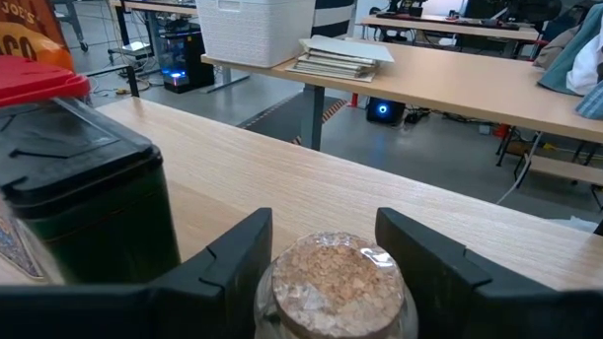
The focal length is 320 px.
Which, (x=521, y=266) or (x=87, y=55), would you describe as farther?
(x=87, y=55)

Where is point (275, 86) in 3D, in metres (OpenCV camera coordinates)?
(-0.294, -0.949, 3.646)

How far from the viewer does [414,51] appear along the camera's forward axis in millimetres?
1412

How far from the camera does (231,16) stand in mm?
1002

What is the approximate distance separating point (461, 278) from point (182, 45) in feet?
12.273

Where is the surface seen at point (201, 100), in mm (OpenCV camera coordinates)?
(-990, -690, 3159)

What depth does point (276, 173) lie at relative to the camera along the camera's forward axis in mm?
217

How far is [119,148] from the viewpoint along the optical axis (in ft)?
0.242

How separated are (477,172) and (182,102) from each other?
259.9 cm

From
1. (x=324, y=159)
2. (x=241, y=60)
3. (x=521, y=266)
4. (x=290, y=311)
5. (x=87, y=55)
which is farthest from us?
(x=87, y=55)

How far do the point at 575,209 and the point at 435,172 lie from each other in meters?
0.764

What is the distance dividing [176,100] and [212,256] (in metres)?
3.386

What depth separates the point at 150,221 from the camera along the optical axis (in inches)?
3.19

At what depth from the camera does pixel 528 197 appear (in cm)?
190.1

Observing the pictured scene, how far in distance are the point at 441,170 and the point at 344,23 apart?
1204mm

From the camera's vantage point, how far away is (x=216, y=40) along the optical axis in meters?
1.082

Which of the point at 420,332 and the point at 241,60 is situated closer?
the point at 420,332

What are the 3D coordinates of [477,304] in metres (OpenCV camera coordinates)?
(0.031, 0.024, 0.057)

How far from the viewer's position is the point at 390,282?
6.9cm

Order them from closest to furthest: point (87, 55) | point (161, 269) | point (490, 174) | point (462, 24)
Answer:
point (161, 269), point (490, 174), point (462, 24), point (87, 55)

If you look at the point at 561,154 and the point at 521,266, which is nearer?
the point at 521,266

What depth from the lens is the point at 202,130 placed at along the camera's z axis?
0.887 ft

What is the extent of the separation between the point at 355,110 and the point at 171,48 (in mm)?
2052
